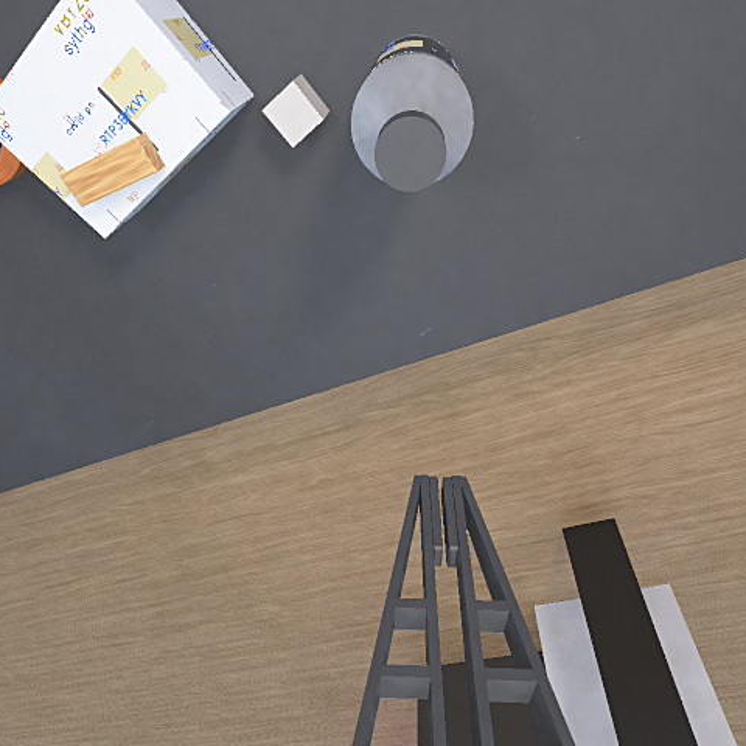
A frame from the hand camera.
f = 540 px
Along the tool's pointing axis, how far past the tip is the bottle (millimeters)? Approx. 162 mm.
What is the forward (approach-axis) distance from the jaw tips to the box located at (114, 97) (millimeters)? Approx. 296 mm.
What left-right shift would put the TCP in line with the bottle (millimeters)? Left by 3 mm.
